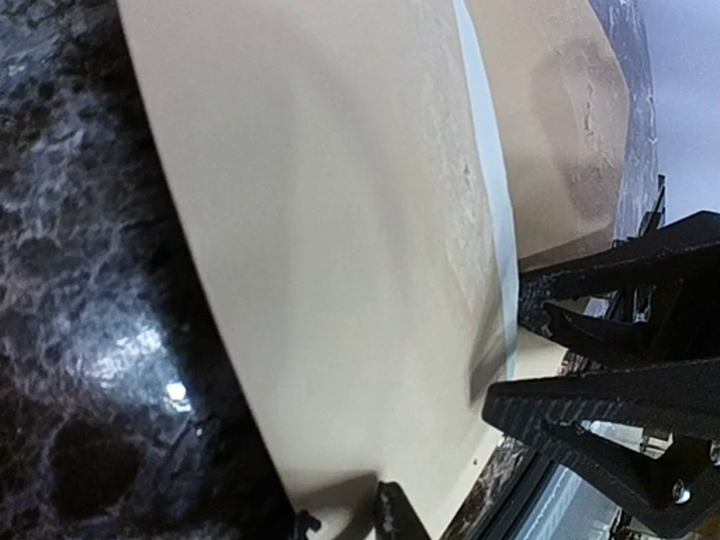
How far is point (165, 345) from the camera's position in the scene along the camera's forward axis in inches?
2.77

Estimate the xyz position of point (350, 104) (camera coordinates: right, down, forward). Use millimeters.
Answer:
(-2, -33, 92)

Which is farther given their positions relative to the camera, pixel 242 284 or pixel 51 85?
pixel 242 284

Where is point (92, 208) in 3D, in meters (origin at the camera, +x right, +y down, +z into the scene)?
(-0.037, -0.008, 0.059)

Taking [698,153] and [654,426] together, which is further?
[698,153]

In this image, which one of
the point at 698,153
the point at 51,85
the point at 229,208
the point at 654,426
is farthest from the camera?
the point at 698,153

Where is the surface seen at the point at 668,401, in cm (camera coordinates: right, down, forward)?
(7.1, 3.1, 9.3)

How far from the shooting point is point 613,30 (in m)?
0.29

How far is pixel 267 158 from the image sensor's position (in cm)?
7.7

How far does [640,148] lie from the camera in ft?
1.25

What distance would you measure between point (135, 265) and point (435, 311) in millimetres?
78

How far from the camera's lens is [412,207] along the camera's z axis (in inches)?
4.41

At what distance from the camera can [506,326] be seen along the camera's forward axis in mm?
151

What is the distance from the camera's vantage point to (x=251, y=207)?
0.07 meters

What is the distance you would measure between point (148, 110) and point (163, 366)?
39 millimetres

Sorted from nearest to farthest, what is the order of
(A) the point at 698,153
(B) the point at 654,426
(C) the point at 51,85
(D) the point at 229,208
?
(C) the point at 51,85 < (D) the point at 229,208 < (B) the point at 654,426 < (A) the point at 698,153

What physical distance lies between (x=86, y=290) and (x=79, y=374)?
0.01 metres

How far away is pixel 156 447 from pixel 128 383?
0.042 feet

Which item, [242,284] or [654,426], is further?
[654,426]

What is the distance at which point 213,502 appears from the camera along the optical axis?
8.0cm

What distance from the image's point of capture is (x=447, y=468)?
0.14m

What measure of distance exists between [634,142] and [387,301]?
1.163ft

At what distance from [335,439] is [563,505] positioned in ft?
0.89
